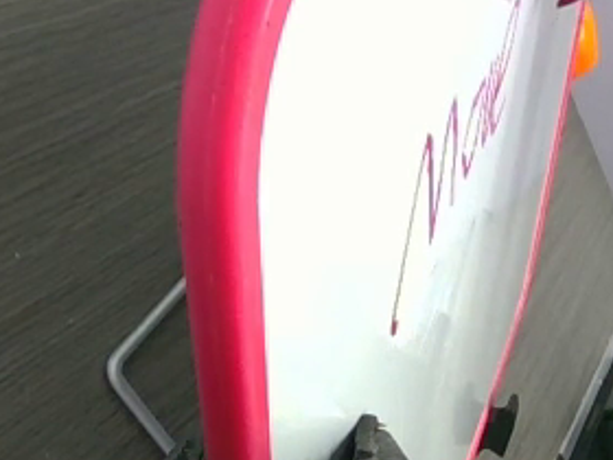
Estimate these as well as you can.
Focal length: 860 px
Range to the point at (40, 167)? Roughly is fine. 28 cm.
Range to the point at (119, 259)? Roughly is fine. 29 cm.
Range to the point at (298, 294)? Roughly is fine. 10 cm.
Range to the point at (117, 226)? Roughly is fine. 29 cm.
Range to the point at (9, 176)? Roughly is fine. 27 cm.
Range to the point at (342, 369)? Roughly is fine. 12 cm.
